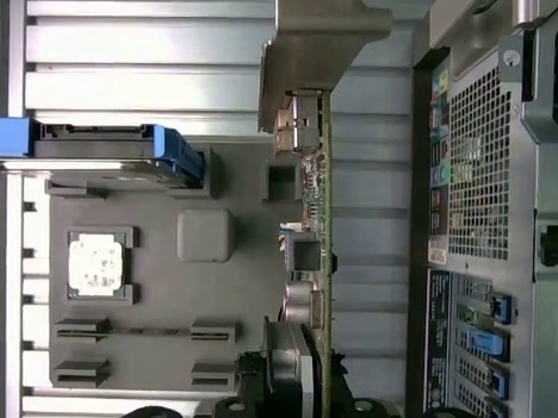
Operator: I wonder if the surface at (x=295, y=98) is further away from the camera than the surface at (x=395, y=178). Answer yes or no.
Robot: No
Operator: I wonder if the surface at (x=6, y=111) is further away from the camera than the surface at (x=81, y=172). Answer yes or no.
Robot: Yes
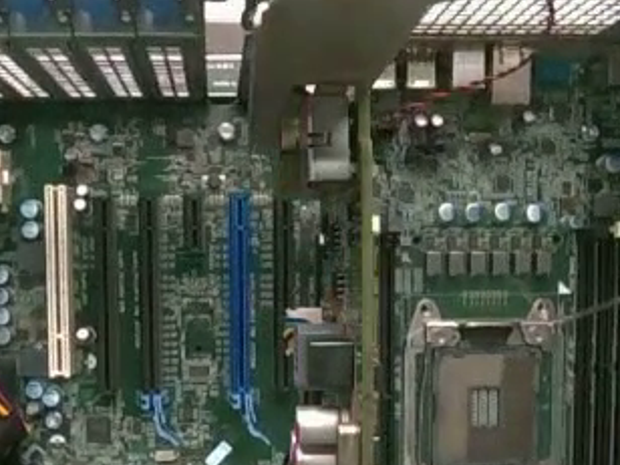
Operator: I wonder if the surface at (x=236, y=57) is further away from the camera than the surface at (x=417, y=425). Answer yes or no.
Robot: No
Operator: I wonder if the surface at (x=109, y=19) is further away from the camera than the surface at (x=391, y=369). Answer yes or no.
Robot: No
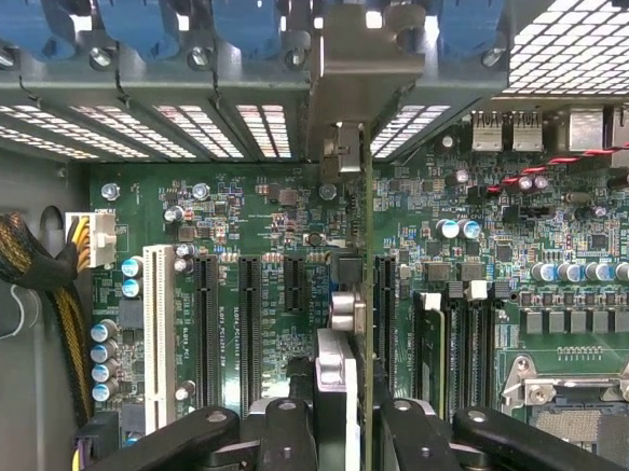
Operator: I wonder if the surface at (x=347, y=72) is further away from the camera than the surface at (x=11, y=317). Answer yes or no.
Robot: No
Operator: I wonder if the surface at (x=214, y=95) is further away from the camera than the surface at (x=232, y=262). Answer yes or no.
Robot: No
